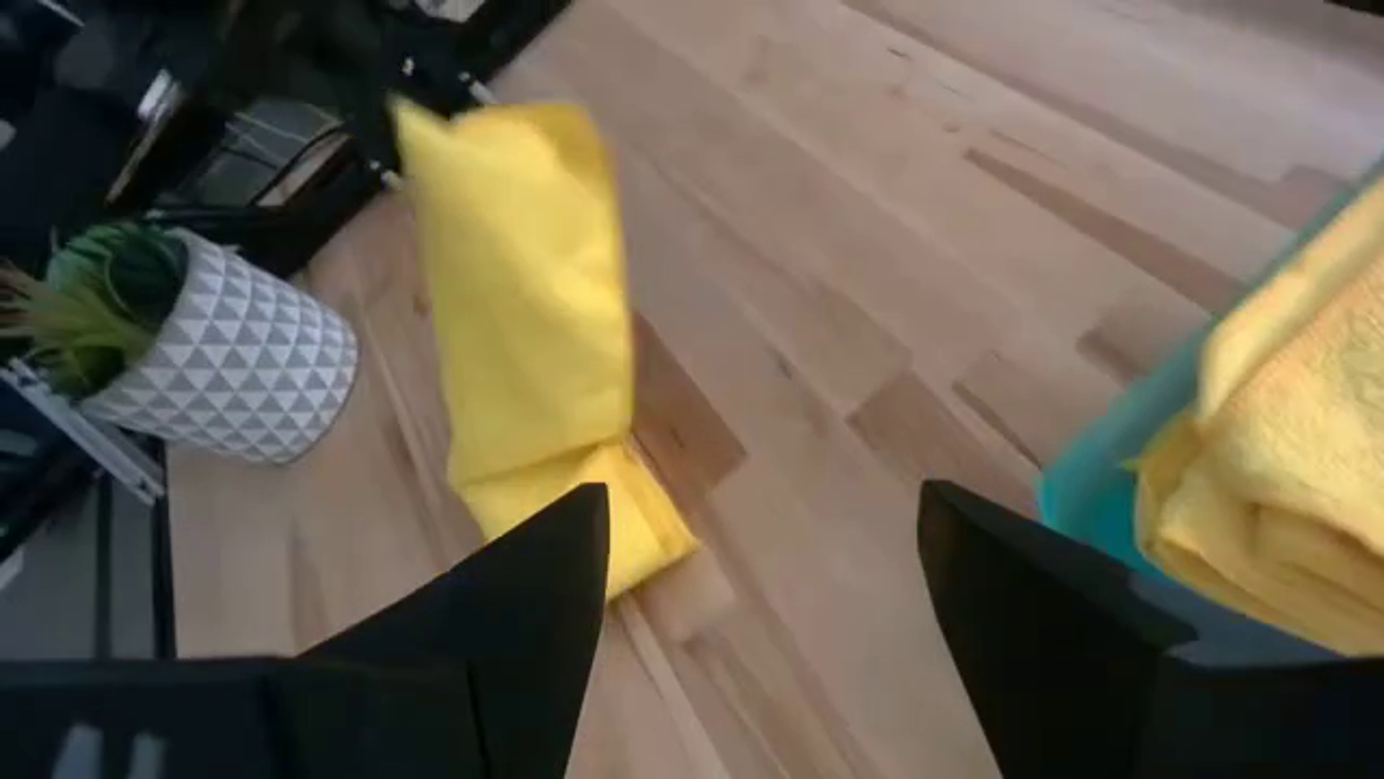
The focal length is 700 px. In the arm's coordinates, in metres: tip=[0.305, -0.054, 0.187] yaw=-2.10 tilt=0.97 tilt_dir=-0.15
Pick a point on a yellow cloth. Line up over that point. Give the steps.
Yellow cloth: at (507, 172)
Spot straight below the gripper: (979, 672)
Gap right in the picture: about -0.107 m
Gap up in the picture: about 0.157 m
Picture right, in the arm's axes = (cos(yaw), sin(yaw)) = (cos(-2.10), sin(-2.10)) = (-0.505, -0.863)
Picture up, in the arm's axes = (-sin(yaw), cos(yaw)) = (0.863, -0.505)
Move = gap right * picture right + gap up * picture up = -0.107 * (-0.505, -0.863) + 0.157 * (0.863, -0.505) = (0.190, 0.013) m
New position = tip + move = (0.305, -0.054) + (0.190, 0.013) = (0.495, -0.041) m
Distance to move = sqrt(0.190^2 + 0.013^2) = 0.190 m
Lined up before the move (within 0.02 m)? 0.190 >= 0.02, so no
